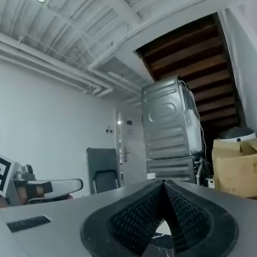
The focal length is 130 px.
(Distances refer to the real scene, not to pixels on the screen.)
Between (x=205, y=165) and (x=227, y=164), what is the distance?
0.582 meters

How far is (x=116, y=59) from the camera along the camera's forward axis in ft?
6.915

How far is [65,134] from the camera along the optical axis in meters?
2.186

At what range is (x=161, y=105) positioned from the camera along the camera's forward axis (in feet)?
4.133

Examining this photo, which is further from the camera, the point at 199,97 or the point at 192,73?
the point at 199,97

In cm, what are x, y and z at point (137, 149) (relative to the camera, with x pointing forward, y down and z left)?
(313.5, 51.5, -21.4)

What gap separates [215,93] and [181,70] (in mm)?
716

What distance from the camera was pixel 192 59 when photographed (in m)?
1.574

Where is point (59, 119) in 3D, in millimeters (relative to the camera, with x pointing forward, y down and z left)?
(2167, -136, 1157)

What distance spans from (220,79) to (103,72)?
190.4 cm

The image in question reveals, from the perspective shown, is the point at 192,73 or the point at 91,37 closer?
the point at 91,37

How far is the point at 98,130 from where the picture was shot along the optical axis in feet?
8.643

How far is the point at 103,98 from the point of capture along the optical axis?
286.5 cm

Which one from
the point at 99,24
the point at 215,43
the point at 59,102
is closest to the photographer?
the point at 215,43

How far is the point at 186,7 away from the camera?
3.043ft

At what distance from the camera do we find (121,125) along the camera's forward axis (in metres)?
3.018

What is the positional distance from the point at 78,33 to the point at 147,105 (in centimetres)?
148.1

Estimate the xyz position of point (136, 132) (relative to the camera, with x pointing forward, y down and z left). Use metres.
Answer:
(3.264, 0.108, -0.207)

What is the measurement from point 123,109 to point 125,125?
0.425 meters

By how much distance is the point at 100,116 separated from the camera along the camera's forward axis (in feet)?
9.000

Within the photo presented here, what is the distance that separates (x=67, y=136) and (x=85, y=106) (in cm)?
68.1

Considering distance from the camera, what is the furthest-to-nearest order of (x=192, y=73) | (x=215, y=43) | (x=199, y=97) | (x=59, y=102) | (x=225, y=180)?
(x=59, y=102)
(x=199, y=97)
(x=192, y=73)
(x=215, y=43)
(x=225, y=180)
